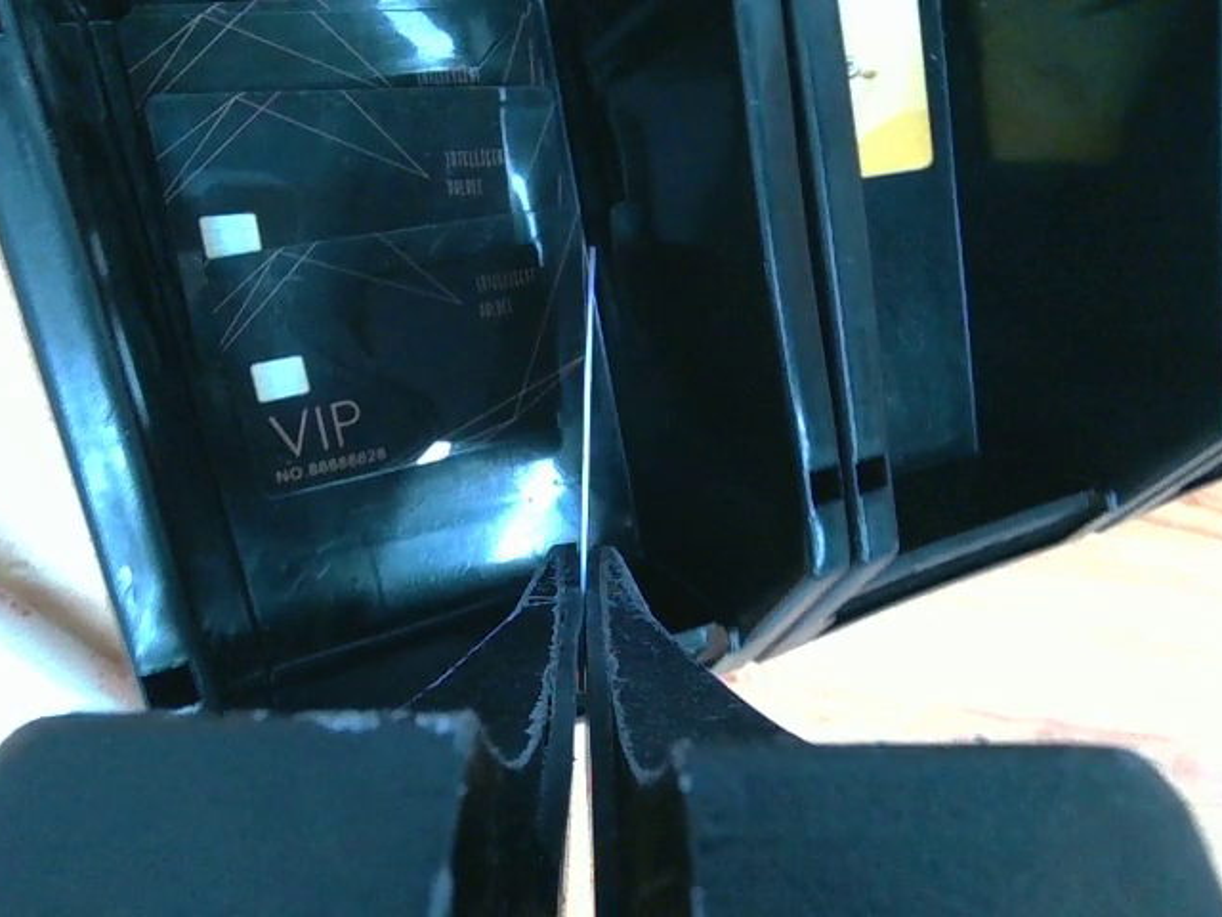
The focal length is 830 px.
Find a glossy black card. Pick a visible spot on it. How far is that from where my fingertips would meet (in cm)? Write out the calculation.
Where the fingertips would meet: at (581, 564), depth ≈ 14.9 cm
Glossy black card: at (291, 167), depth ≈ 17.5 cm
Ahead = object depth - fingertip depth = 17.5 - 14.9 = 2.6 cm
Right of the fingertips ≈ -6.2 cm
Down from the fingertips ≈ -8.1 cm
Straight-line distance = √(ahead² + right² + down²) = √(2.6² + (-6.2)² + (-8.1)²) = 10.5 cm
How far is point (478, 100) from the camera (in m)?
0.189
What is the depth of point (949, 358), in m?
0.255
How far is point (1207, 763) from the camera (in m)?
0.335
